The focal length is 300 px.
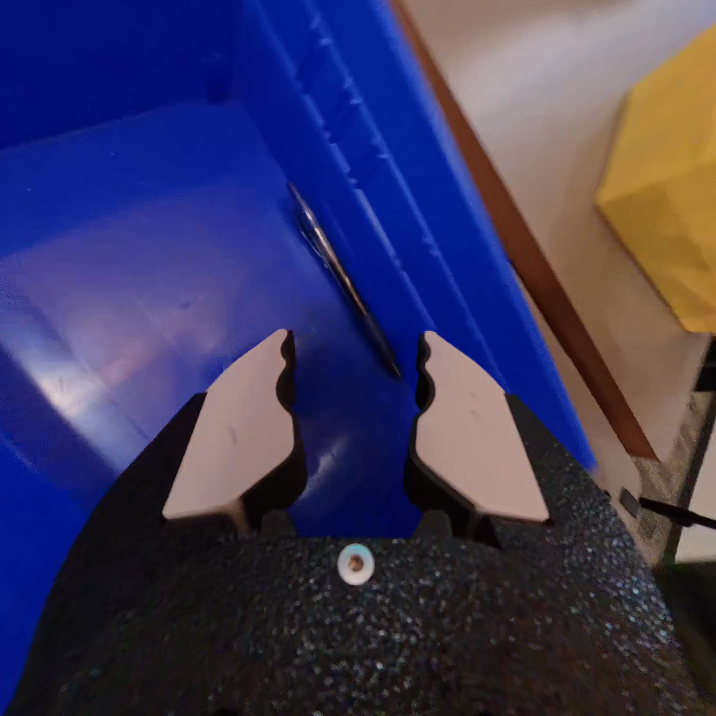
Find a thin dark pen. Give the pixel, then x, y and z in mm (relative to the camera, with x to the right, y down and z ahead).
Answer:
[341, 275], at (-11, -52, 189)

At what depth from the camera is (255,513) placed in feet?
0.213

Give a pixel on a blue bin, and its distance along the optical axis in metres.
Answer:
[155, 232], 0.155 metres

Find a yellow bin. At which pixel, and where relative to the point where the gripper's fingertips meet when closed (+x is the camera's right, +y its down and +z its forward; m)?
(666,186), offset (0.280, -0.145, 0.130)

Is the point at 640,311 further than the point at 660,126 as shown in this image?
Yes

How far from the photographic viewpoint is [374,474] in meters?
0.211

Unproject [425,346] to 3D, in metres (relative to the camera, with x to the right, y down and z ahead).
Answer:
(0.026, -0.004, 0.116)

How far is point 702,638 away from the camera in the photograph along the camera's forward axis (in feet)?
0.522

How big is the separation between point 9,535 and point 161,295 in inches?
4.24

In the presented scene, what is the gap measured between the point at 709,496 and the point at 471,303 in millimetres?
2952

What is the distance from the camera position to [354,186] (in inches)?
6.12

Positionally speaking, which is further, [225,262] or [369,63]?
[225,262]

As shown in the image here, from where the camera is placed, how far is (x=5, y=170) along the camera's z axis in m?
0.130

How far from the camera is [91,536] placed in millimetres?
56

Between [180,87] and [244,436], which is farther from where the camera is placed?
[180,87]

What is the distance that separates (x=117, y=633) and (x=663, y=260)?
49.5cm

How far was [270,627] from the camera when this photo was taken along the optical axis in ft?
0.139

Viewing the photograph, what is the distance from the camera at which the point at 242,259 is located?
17.4 cm

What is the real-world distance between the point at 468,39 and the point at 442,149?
22.0 centimetres

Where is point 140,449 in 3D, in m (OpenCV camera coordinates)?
(-0.109, 0.046, 0.150)
